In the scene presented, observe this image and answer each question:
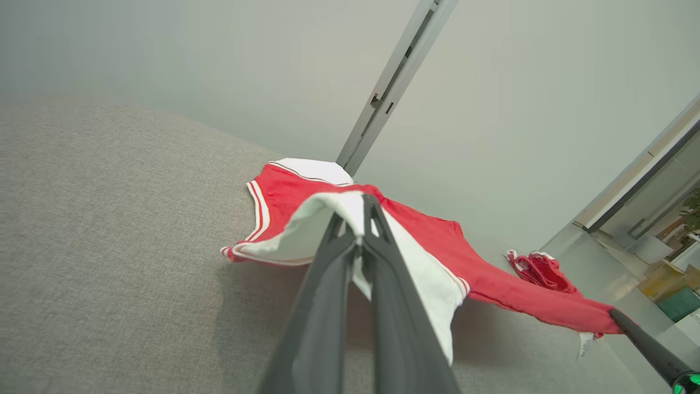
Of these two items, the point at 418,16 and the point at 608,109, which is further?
the point at 608,109

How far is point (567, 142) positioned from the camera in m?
0.896

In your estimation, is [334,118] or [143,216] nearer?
[143,216]

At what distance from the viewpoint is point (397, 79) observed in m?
0.718

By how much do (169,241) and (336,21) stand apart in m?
0.599

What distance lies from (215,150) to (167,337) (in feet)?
0.888

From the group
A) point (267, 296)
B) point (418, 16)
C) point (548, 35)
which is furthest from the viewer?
point (548, 35)

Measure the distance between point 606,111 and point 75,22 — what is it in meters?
1.502

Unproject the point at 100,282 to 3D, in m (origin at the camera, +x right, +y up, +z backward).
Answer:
(-0.188, -0.071, -0.190)

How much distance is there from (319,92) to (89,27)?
533mm

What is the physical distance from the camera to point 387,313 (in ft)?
0.207

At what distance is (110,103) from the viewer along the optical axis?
37.4 centimetres

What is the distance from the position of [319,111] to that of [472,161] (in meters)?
0.530

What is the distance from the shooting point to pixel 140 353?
0.564 ft

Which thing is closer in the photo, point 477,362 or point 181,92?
point 477,362

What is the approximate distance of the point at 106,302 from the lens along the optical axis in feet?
0.601

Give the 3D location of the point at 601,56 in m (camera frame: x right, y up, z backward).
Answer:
(0.744, 0.392, -0.753)

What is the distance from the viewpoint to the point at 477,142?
0.849 metres

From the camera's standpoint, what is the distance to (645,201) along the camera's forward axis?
3.385m

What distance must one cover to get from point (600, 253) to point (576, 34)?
333.1 cm

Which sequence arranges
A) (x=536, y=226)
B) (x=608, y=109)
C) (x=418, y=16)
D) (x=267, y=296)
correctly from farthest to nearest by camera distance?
(x=536, y=226) > (x=608, y=109) > (x=418, y=16) > (x=267, y=296)

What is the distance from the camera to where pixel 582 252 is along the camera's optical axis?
256.4cm

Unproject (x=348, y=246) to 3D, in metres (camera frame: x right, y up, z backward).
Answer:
(-0.001, -0.017, -0.079)
